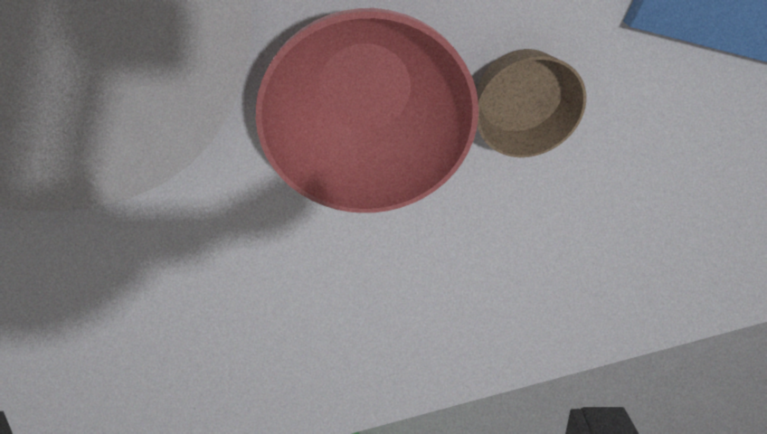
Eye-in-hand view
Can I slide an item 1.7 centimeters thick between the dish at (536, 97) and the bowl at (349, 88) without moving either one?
No
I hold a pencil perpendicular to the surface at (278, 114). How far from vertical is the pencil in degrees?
60
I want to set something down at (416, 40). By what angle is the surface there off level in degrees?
50
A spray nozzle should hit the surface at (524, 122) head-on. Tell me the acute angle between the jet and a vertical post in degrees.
0
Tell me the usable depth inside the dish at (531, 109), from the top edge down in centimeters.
1.9
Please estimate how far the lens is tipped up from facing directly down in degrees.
37
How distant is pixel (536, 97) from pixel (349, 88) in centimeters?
10.1
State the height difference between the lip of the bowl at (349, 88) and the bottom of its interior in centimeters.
3.9
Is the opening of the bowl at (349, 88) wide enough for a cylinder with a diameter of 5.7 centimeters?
Yes
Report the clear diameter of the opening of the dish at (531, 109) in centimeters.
5.3
